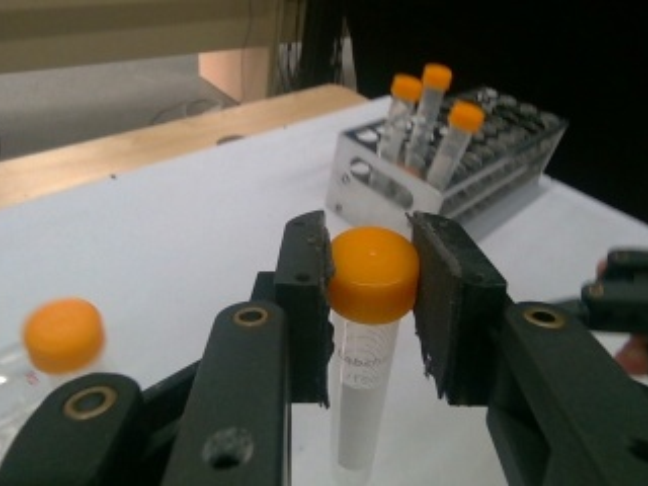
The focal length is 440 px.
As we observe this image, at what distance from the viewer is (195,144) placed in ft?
1.582

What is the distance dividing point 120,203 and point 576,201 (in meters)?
0.454

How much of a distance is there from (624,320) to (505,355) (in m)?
0.115

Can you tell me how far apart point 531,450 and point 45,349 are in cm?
12.4

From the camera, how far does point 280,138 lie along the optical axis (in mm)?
481

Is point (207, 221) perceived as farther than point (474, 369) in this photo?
Yes

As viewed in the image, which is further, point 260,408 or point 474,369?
point 474,369

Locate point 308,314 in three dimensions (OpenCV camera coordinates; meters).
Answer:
(-0.003, 0.013, 0.079)

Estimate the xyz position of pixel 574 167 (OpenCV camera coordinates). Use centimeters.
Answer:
(57.7, -17.5, 100.9)

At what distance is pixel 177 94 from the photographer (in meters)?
2.081

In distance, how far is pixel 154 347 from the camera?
264 millimetres

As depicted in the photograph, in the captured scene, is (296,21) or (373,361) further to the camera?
(296,21)

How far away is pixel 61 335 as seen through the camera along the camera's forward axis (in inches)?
4.93

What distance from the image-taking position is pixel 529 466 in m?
0.068

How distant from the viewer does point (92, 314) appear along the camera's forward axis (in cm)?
13.3

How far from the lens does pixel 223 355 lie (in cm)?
6.4

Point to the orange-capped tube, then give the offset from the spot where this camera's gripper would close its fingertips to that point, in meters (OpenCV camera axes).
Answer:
[371,304], offset (0.001, 0.012, -0.015)

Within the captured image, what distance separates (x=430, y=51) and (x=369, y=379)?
4.222 ft
